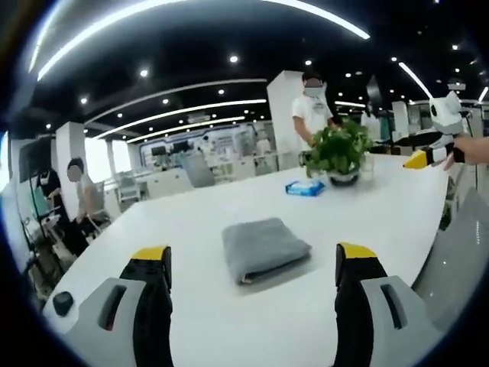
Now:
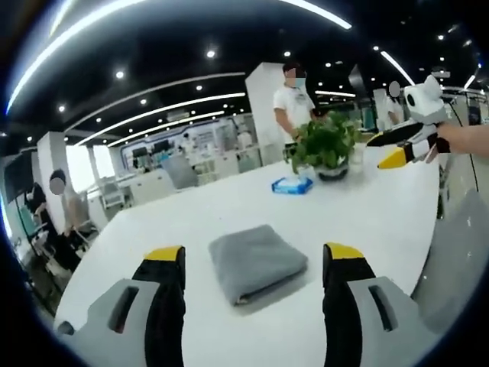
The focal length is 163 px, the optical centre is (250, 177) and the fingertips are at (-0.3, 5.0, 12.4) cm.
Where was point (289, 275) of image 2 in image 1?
[293, 260]
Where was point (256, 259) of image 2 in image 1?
[263, 245]
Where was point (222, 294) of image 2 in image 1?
[229, 275]
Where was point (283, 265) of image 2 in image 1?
[287, 251]
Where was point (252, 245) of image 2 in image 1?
[261, 233]
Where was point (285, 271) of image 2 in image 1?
[289, 255]
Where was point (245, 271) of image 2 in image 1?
[252, 255]
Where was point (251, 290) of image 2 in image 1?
[256, 270]
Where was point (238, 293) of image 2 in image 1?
[244, 273]
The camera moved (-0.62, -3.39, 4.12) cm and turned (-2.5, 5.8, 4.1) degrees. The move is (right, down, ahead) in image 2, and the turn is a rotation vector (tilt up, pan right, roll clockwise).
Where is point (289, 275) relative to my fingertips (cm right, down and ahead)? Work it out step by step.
Match in image 1: (293, 260)
Lens distortion: too large to triangulate
Depth by eye ~ 28.0 cm
Right of the camera ~ 7.9 cm
Down from the camera ~ 19.8 cm
Offset = (right, down, depth) - fingertips = (7.9, 19.8, 28.0) - (-0.3, 5.0, 12.4) = (8.2, 14.8, 15.6) cm
If I closed now, would that point be between the fingertips? no
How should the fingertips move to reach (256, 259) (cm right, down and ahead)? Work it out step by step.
Match in image 1: (263, 245)
Lens distortion: too large to triangulate
Depth by eye ~ 29.7 cm
Right of the camera ~ 1.1 cm
Down from the camera ~ 16.3 cm
Offset = (right, down, depth) - fingertips = (1.1, 16.3, 29.7) - (-0.3, 5.0, 12.4) = (1.4, 11.3, 17.3) cm
If I closed now, would that point be between the fingertips? no
